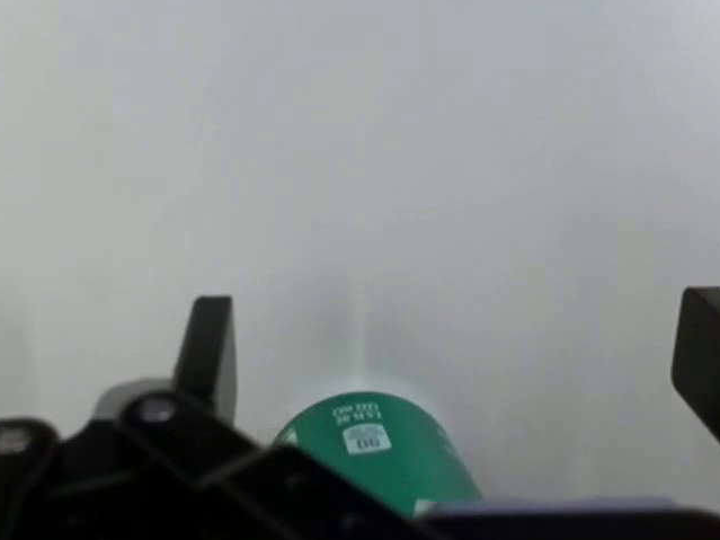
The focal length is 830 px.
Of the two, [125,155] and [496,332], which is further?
[496,332]

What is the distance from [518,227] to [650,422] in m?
0.077

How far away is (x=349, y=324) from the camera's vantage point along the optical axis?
0.232 meters

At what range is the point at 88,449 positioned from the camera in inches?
4.45

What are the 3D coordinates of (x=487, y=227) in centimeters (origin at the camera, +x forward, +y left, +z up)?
(23.2, -3.5, 1.2)

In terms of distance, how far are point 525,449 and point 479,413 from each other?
0.064ft

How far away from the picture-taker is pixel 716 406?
15.2 centimetres

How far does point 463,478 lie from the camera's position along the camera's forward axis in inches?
7.92

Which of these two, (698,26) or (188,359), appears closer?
(188,359)

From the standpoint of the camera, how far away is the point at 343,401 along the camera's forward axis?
0.740ft

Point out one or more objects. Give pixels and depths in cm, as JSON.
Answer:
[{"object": "smooth metal can", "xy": [400, 460], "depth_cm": 19.3}]

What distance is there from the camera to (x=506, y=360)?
245 millimetres

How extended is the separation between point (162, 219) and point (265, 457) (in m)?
0.129

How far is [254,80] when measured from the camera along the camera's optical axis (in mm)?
209

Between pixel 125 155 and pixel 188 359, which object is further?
pixel 125 155

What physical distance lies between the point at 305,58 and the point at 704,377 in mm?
119

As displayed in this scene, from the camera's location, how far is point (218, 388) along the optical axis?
128mm

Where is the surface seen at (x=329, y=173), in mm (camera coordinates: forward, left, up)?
(219, 8, 26)
